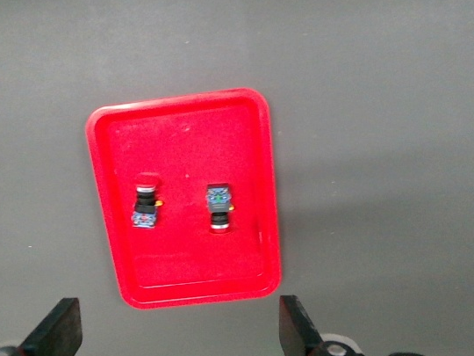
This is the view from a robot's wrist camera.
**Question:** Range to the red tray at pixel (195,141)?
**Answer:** 52.2 cm

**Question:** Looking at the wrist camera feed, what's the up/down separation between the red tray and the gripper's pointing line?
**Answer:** 10.4 cm up

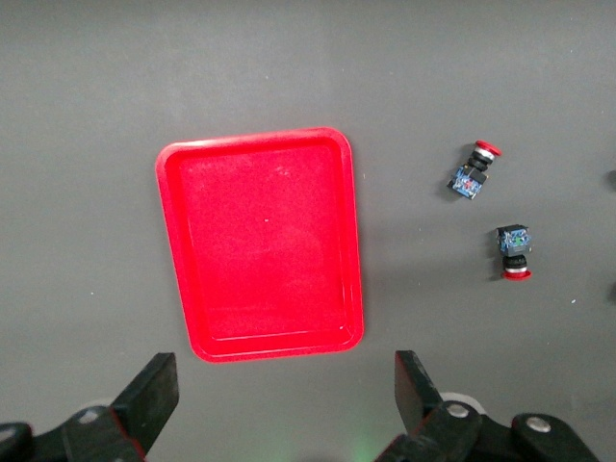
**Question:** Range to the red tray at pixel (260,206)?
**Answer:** 54.3 cm

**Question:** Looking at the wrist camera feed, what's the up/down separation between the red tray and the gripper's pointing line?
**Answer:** 7.0 cm up

